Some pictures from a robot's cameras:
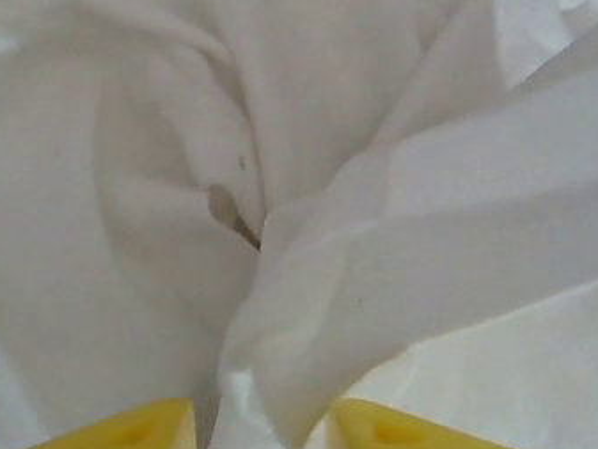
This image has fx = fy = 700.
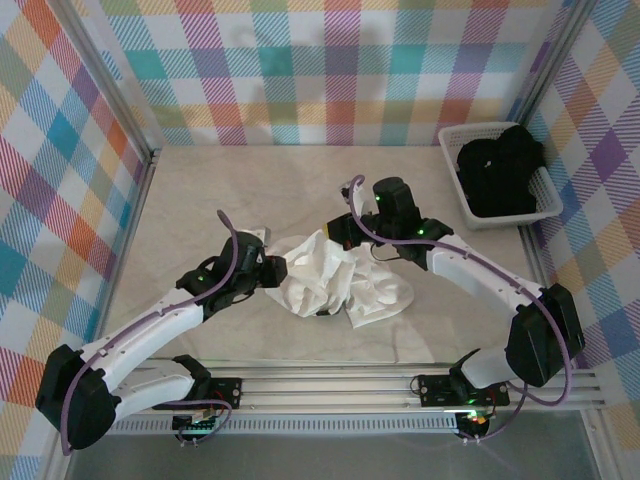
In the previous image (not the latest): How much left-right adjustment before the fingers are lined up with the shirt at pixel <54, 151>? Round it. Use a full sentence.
Laterally, the shirt at pixel <54, 151> lies away from the gripper tips by 6 centimetres left.
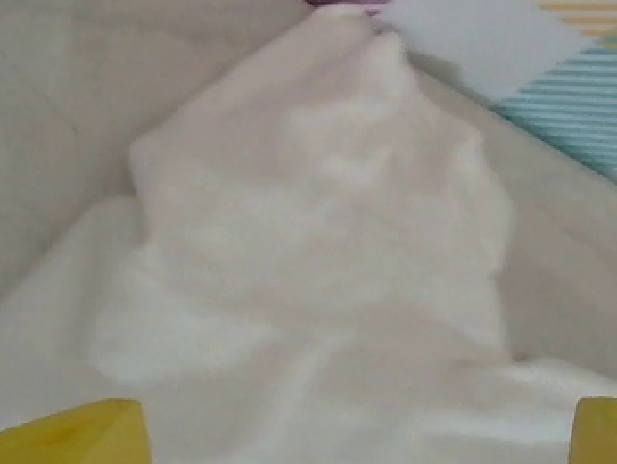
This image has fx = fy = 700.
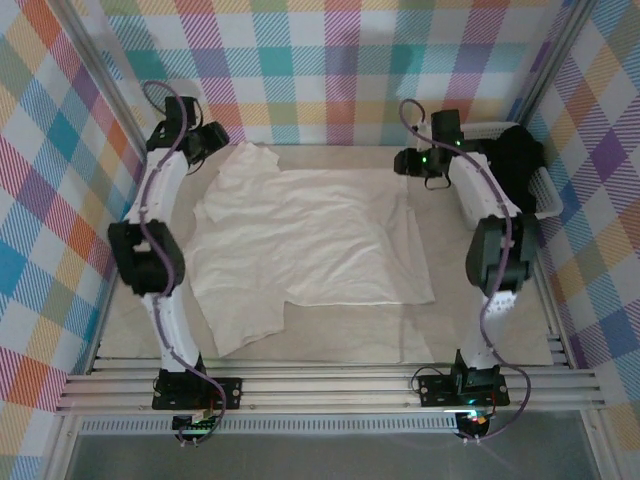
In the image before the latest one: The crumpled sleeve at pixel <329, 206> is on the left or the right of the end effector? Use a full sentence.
Aligning the TCP with the crumpled sleeve at pixel <329, 206> requires a shift to the left.
